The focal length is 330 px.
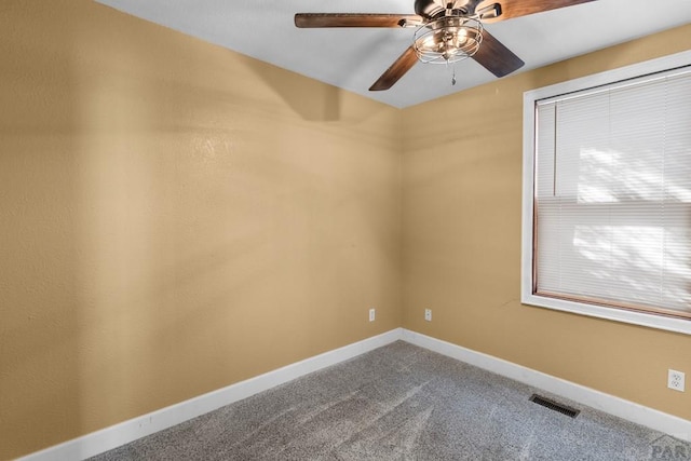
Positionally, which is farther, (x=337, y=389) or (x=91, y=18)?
(x=337, y=389)

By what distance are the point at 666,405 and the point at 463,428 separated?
1.27 meters

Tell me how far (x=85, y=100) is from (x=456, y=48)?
6.47ft

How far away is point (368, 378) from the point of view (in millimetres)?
2711

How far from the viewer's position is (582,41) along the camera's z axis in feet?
7.07

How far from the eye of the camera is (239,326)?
2385mm

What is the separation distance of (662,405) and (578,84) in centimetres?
219

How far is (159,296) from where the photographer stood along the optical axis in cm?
204

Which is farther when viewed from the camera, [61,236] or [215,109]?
[215,109]

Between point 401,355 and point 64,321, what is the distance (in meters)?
2.58

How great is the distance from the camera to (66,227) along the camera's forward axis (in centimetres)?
175

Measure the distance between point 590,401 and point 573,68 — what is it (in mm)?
2384

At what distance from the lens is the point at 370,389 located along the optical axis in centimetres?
254

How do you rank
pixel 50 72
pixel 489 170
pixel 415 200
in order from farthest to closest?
pixel 415 200 → pixel 489 170 → pixel 50 72

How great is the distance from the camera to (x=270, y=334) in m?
2.56

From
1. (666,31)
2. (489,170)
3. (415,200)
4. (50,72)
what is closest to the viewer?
(50,72)

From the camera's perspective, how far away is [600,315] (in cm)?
226

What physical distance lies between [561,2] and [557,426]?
2342 millimetres

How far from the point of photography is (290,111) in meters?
2.65

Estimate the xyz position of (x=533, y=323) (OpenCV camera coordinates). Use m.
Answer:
(1.50, 0.74, 2.60)

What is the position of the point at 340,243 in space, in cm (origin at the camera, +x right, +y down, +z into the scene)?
(-5, 12, 304)

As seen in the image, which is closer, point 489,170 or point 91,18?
point 91,18

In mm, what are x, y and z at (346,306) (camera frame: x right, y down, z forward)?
(5, 718, 3092)
